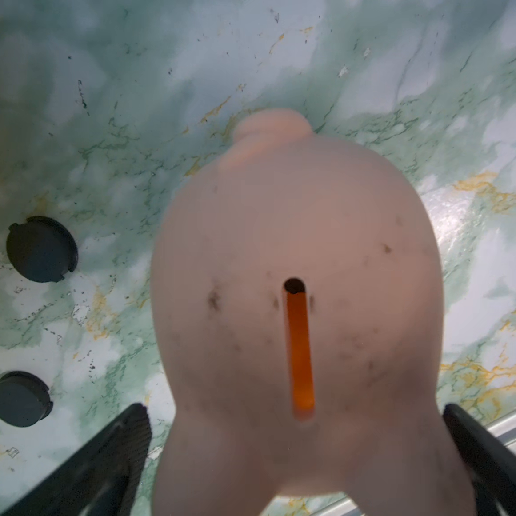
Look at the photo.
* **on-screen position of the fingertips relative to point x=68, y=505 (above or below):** above
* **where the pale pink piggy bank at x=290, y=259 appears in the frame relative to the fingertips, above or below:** above
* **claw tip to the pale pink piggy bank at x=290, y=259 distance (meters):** 0.059
